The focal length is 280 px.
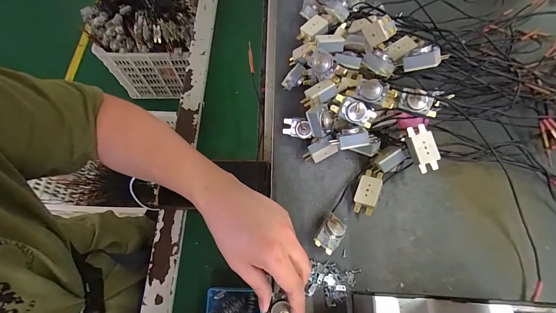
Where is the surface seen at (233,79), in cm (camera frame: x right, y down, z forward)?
(-8.0, -13.9, 49.9)

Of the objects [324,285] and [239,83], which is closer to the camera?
[324,285]

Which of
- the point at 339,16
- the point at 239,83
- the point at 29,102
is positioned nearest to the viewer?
the point at 29,102

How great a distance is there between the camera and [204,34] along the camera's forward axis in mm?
535

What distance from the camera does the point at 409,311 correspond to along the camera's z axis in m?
0.259

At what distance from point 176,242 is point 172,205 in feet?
0.173

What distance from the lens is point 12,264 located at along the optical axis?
228 mm

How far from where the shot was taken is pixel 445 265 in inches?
13.67

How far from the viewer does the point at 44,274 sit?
254 mm

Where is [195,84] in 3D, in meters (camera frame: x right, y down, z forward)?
(-0.149, -0.129, 0.498)

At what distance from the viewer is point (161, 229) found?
1.308ft

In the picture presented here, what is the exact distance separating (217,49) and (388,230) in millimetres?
422

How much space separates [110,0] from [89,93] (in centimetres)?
98.2

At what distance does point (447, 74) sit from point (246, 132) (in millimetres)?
316

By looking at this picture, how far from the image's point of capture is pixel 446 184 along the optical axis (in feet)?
1.294

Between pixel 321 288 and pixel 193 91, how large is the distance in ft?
1.230

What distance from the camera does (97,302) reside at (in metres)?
0.337

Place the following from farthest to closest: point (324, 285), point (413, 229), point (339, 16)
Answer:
point (339, 16)
point (413, 229)
point (324, 285)

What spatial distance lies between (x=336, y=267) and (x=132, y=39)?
1.044 meters

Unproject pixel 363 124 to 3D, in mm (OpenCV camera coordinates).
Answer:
(114, -42, 367)

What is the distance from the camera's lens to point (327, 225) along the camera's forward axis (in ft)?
1.109

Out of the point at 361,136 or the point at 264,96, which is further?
the point at 264,96

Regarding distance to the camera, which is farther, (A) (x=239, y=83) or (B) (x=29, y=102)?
(A) (x=239, y=83)
